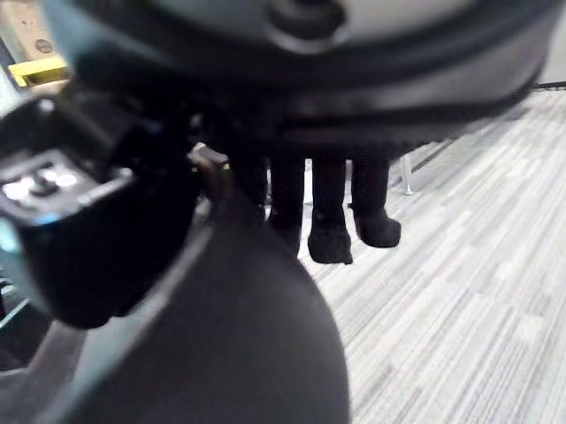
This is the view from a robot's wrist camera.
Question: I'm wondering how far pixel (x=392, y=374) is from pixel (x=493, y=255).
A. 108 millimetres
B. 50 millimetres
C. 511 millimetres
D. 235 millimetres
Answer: C. 511 millimetres

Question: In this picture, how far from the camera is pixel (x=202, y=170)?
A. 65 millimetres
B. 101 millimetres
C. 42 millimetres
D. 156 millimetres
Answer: A. 65 millimetres

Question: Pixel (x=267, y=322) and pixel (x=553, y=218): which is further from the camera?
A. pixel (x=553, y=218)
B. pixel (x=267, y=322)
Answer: A. pixel (x=553, y=218)

